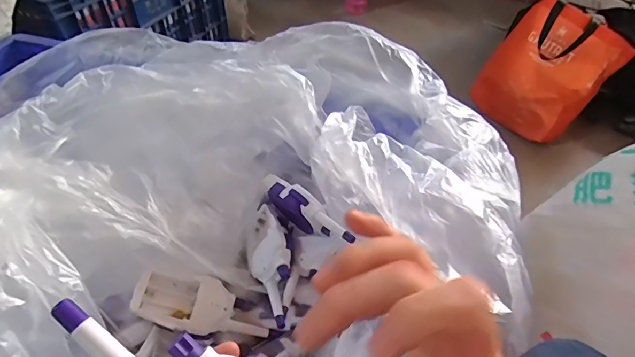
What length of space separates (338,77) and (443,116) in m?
0.158

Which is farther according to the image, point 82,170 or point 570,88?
point 570,88

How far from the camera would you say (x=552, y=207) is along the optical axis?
21.62 inches

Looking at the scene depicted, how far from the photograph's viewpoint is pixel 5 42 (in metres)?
0.797

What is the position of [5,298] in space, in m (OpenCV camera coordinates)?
(-0.235, 0.090, 0.318)

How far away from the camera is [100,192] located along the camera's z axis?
0.433 metres

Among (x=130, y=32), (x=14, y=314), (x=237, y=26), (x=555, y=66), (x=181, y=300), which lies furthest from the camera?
(x=237, y=26)

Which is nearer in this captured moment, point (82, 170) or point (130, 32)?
point (82, 170)

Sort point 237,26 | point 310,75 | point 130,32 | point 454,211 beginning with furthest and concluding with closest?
point 237,26 → point 130,32 → point 310,75 → point 454,211

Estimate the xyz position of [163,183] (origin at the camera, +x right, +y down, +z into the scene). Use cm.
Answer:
(-18.9, 0.6, 51.7)

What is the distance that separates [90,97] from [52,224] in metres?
0.135

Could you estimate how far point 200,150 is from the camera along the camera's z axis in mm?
528

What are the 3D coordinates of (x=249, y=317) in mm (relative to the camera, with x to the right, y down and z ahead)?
(-82, 167, 510)

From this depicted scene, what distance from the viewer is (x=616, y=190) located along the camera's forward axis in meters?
0.488

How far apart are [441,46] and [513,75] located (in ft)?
1.873

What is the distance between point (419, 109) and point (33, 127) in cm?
44.0

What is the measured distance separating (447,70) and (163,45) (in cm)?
125.4

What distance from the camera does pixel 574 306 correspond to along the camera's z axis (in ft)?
1.808

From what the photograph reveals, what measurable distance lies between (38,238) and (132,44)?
502mm

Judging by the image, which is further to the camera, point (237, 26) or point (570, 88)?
point (237, 26)

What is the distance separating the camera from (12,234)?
342 millimetres

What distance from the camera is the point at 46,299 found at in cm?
34.0

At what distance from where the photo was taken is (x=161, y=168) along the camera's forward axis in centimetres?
51.5
